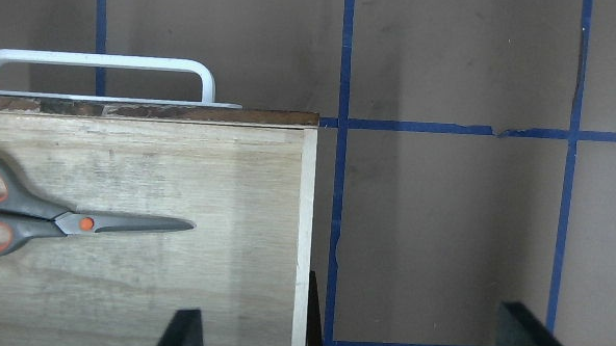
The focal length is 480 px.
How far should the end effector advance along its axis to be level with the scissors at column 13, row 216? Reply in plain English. Approximately 8.2 inches.
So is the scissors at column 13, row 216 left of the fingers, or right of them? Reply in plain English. Left, that's it.
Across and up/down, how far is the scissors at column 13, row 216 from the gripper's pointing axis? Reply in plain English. You'd move 9.6 inches to the left and 0.9 inches down.
